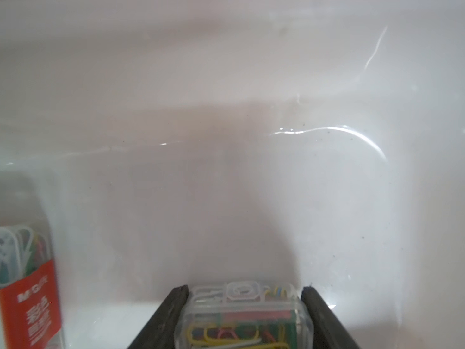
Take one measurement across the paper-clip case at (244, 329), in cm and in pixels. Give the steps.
Physical span ≈ 4.7 cm
Edges: (175, 329), (313, 329)
Span in the image = 313 - 175 = 138 px
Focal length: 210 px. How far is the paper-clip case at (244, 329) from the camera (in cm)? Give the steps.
Distance = focal length * physical span / span in the image = 210 * 4.7 / 138 = 7.2 cm
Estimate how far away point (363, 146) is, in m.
0.092
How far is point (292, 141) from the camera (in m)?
0.092
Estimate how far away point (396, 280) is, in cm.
10.5
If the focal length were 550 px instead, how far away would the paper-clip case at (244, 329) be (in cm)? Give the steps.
Distance = focal length * physical span / span in the image = 550 * 4.7 / 138 = 18.7 cm
